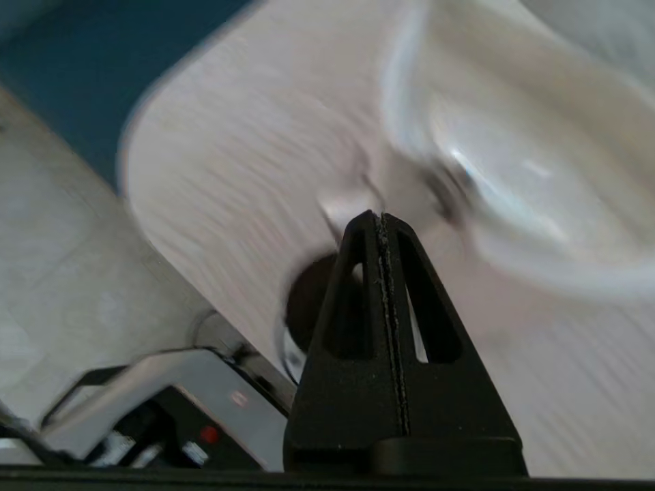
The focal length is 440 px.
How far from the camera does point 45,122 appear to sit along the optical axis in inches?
33.69

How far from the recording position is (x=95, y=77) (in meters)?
0.88

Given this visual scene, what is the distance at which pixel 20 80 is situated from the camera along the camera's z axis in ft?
2.92

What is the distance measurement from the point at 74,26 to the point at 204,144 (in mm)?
684

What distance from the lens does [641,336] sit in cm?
40.9

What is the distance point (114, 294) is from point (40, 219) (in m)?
0.38

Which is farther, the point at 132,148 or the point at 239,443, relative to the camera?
the point at 239,443

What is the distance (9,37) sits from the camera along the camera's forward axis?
3.014ft

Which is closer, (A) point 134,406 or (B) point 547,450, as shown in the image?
(B) point 547,450

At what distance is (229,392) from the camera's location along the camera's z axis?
904 mm

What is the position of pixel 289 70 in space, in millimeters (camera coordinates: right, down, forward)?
(-45, -206, 519)

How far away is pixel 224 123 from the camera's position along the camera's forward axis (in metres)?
0.50

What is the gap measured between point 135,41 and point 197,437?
0.82m

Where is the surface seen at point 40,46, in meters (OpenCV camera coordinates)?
(-0.596, -0.414, 0.916)

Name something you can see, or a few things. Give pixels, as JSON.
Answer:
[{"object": "dark cup", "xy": [308, 301]}]

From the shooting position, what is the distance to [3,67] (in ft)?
2.96

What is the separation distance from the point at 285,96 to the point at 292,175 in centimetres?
10.2
